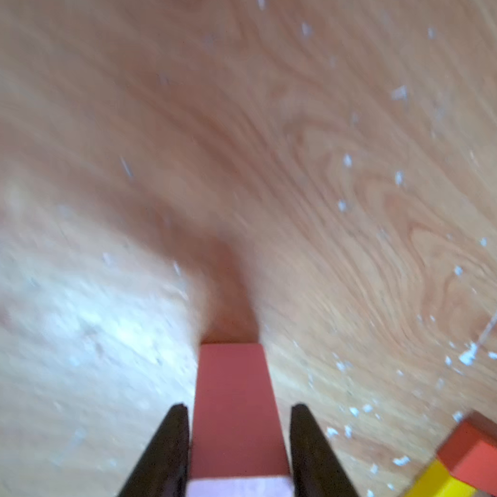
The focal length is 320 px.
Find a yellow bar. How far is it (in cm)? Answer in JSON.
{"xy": [439, 494], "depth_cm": 19.9}
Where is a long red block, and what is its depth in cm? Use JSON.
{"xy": [239, 481], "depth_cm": 8.3}
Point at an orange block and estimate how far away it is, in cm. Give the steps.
Pixel: (477, 459)
Edge pixels: (464, 482), (496, 440)
Span in pixels = √((496 - 464)² + (482 - 440)²) = 53 px
Physical span ≈ 3.1 cm
Distance from the camera = focal length × physical span / span in pixels = 320 × 3.1 / 53 = 18.7 cm
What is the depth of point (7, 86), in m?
0.098
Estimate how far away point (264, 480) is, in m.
0.083
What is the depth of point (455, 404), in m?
0.198
